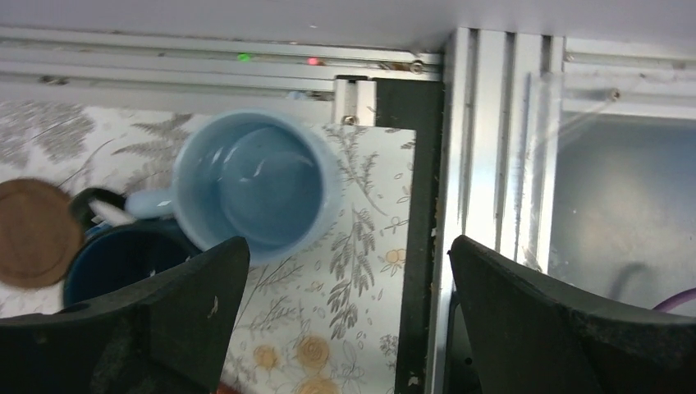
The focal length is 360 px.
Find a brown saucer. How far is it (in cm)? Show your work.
Position in the image: (42, 235)
Opposite edges: (41, 181), (41, 286)
Size in pixels = 286 - 181 = 105 px
Physical size ~ 8.5 cm
Distance = focal length * physical size / size in pixels = 360 * 8.5 / 105 = 29.1 cm
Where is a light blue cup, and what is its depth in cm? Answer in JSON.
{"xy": [254, 190], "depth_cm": 28.6}
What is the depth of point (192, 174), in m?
0.22
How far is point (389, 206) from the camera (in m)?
0.29
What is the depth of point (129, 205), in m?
0.21
